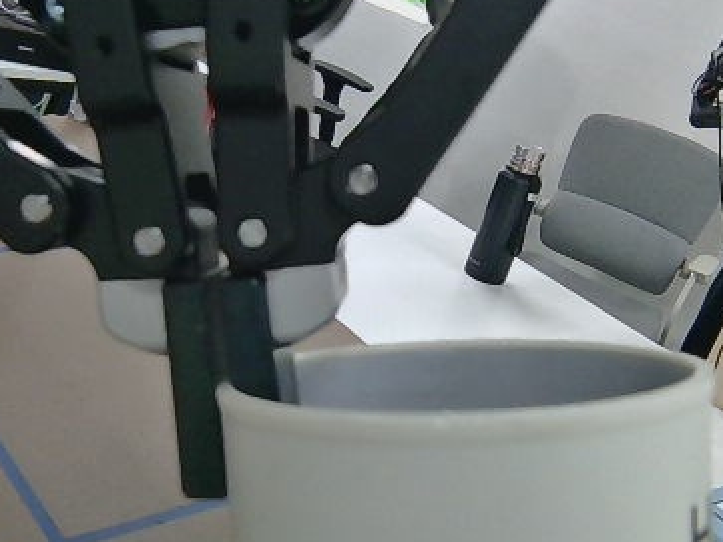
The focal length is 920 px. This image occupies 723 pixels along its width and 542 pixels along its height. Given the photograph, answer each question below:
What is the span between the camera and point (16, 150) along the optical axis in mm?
155

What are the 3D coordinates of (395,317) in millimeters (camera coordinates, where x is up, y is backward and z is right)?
(-65, -1275, 47)

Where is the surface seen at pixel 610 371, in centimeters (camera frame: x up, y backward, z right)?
(-1.9, -17.6, 4.7)

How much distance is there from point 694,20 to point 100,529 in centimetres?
247.8

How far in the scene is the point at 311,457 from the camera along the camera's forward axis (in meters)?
0.130

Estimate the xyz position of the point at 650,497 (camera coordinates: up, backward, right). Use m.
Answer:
(-0.032, -0.129, 0.040)

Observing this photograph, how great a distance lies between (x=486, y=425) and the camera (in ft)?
0.399

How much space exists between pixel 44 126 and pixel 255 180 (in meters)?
0.051

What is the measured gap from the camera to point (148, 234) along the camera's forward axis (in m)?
0.155

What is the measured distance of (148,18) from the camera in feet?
0.492

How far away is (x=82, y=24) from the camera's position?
5.74 inches

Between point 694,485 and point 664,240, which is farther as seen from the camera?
point 664,240

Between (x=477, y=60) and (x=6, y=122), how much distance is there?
0.086 metres

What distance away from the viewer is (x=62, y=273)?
903 millimetres

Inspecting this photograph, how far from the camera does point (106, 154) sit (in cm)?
15.3

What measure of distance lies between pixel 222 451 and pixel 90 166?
5.7 centimetres

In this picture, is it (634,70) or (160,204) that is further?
(634,70)

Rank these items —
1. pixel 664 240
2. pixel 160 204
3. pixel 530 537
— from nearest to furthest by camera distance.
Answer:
pixel 530 537, pixel 160 204, pixel 664 240

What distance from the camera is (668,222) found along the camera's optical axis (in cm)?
256.7

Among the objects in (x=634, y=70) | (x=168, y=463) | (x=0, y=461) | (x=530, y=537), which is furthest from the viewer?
(x=634, y=70)

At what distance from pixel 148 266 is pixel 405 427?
0.058 meters

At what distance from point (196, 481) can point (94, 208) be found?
0.167ft

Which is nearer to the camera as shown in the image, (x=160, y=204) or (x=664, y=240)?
(x=160, y=204)
